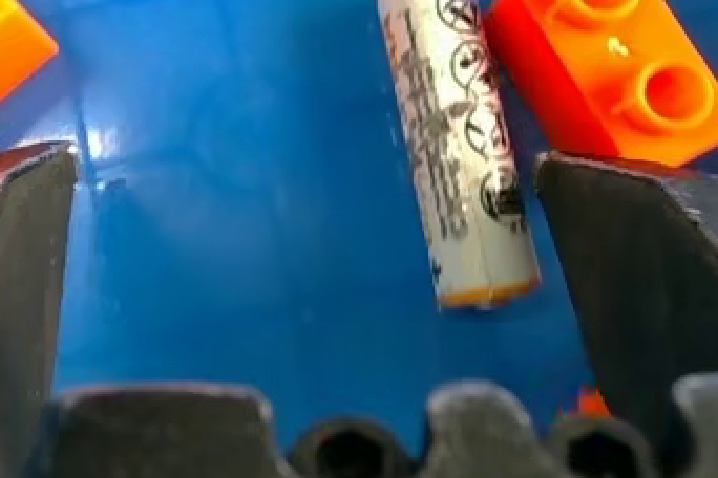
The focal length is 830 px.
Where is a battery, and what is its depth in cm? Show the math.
Position in the image: (450, 126)
Edge pixels: (403, 139), (504, 118)
Size in the image = sqrt((504 - 403)**2 + (139 - 118)**2) = 103 px
Actual size ~ 1.3 cm
Distance from the camera = focal length * actual size / size in the image = 830 * 1.3 / 103 = 10.5 cm
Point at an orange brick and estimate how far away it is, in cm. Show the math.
Position in the image: (616, 42)
Edge pixels: (535, 112), (677, 19)
Size in the image = sqrt((677 - 535)**2 + (112 - 19)**2) = 170 px
Actual size ~ 2.2 cm
Distance from the camera = focal length * actual size / size in the image = 830 * 2.2 / 170 = 10.7 cm
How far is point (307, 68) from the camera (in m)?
0.122
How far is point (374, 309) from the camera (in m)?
0.112
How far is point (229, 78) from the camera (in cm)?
12.2
